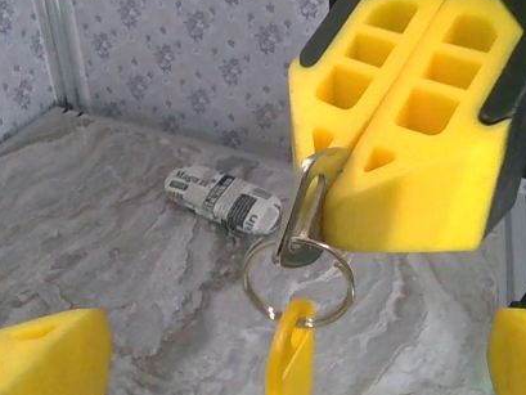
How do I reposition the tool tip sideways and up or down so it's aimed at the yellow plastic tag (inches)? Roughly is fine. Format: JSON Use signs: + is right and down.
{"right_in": 0, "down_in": 1}
